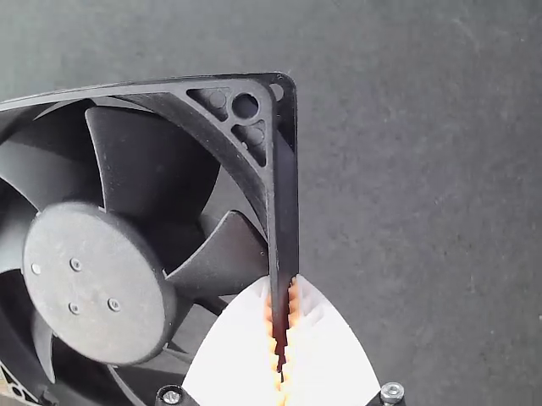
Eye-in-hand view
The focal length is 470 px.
the point at (441, 117) depth (inches): 10.2
the point at (457, 17) depth (inches): 9.8
the point at (529, 287) depth (inches): 9.6
the point at (431, 143) depth (inches): 10.3
the point at (225, 19) depth (inches): 11.6
